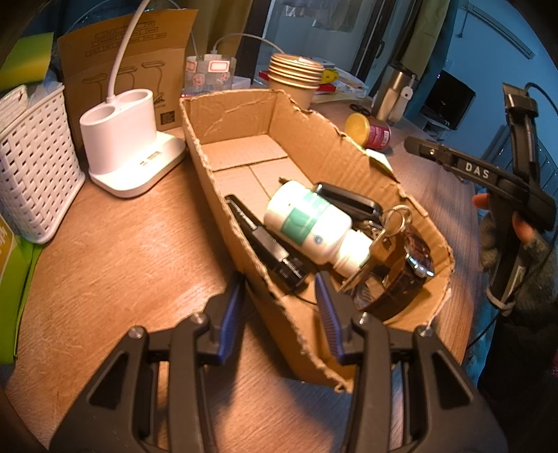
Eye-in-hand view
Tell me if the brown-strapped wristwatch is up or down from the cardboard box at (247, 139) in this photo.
Down.
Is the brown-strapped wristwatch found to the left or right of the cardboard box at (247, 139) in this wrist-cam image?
Right.
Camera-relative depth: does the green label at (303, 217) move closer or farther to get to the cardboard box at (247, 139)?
Farther.
